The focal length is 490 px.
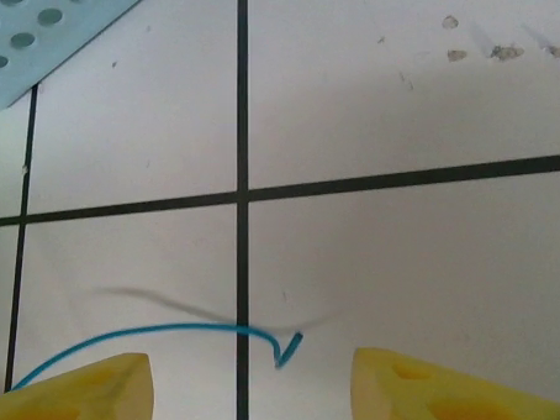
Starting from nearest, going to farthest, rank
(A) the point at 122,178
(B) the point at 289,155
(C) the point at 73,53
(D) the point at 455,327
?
(D) the point at 455,327
(B) the point at 289,155
(A) the point at 122,178
(C) the point at 73,53

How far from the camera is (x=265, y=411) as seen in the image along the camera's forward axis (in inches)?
5.33

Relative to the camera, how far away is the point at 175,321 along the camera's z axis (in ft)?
0.497

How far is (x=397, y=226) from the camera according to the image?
129 mm

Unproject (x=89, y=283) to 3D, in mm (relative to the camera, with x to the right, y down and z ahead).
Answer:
(-68, 26, 168)

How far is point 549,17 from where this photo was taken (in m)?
0.123

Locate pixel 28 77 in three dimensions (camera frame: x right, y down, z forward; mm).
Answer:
(-100, -53, 185)

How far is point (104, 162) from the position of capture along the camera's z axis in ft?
0.571

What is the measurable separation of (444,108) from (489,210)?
2.9 centimetres

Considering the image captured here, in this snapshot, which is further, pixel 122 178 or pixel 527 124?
pixel 122 178

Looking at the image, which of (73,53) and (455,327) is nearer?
(455,327)

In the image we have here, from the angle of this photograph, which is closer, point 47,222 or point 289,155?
point 289,155

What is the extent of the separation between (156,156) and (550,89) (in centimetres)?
11.7

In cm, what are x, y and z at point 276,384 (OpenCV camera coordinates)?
(-0.1, 4.8, 13.5)

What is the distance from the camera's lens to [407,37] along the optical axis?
0.136 metres

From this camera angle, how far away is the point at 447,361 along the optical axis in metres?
0.120

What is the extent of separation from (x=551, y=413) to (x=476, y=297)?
0.169ft

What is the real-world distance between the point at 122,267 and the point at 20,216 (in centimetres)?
5.9

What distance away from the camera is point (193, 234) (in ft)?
0.505

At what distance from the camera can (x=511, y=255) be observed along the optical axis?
0.118 m

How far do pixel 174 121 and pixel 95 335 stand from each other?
0.256ft

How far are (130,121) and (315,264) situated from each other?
8.7cm

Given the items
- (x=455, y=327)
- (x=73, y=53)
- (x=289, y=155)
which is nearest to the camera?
(x=455, y=327)
